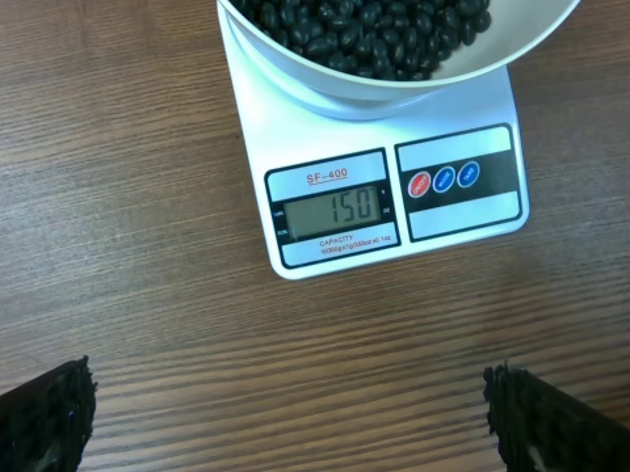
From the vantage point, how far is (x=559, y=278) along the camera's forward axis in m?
0.267

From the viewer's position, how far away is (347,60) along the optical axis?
19.5cm

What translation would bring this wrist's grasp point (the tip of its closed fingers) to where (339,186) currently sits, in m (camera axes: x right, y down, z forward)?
(0.017, -0.061, 0.139)

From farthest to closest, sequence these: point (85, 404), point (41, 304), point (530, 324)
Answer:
point (530, 324) → point (41, 304) → point (85, 404)

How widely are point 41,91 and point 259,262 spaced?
161 mm

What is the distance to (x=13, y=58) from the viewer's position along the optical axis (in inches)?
9.39

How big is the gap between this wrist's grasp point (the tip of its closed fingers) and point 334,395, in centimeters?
17.1

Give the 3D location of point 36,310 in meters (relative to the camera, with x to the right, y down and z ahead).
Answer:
(-0.161, 0.043, 0.239)

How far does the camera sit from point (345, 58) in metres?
0.196

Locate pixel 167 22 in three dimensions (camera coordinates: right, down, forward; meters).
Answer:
(-0.087, -0.125, 0.246)

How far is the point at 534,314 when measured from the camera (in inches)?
10.45

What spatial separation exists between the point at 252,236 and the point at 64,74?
14.4 cm

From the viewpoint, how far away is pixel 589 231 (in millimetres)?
269

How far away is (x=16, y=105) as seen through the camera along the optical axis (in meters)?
0.238

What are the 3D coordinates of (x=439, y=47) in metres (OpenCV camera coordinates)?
(0.060, -0.091, 0.208)

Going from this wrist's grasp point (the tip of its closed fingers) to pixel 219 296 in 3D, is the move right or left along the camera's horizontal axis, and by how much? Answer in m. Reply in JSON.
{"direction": "left", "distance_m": 0.052}

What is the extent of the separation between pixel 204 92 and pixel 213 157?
3.9cm

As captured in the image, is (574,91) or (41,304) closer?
(41,304)

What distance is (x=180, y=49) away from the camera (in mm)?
247

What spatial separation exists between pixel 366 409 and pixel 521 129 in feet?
0.642

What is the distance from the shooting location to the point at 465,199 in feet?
0.799

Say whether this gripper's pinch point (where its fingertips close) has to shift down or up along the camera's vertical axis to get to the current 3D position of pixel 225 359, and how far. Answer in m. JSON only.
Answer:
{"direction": "down", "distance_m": 0.039}

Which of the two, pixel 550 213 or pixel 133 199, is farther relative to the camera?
pixel 550 213

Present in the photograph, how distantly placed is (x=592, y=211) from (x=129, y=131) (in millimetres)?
286

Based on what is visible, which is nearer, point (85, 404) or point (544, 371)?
point (85, 404)

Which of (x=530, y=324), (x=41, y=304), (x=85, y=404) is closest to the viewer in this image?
(x=85, y=404)

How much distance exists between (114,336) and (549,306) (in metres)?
0.262
